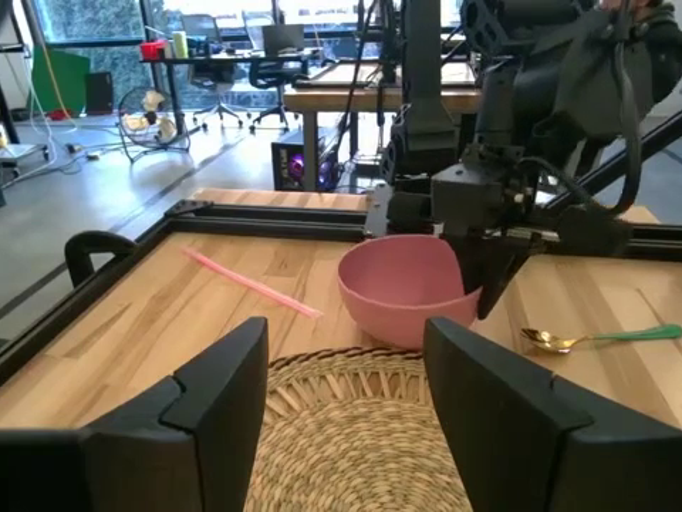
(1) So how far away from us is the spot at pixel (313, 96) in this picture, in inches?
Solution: 74.9
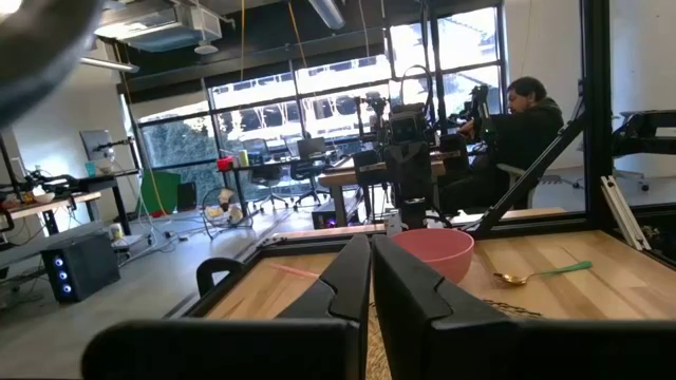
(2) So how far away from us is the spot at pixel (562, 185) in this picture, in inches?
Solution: 144.3
